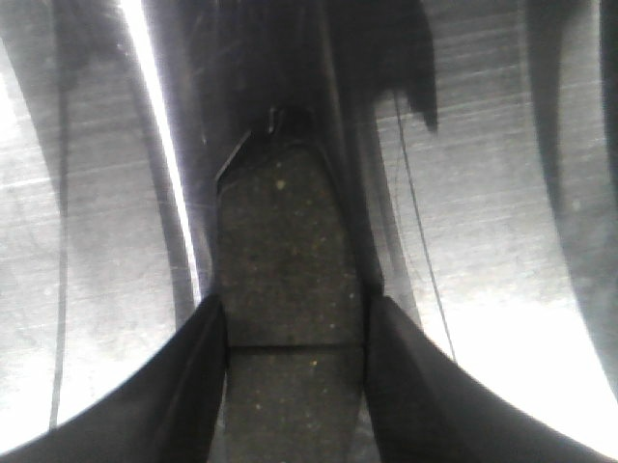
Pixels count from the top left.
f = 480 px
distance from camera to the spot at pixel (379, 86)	11.5 cm
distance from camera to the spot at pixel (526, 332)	13.7 cm
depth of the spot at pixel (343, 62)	11.2 cm
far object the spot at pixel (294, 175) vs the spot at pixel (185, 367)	the spot at pixel (294, 175)
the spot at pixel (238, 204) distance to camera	10.5 cm
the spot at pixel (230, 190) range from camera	10.5 cm
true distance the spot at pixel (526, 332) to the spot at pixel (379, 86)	8.2 cm
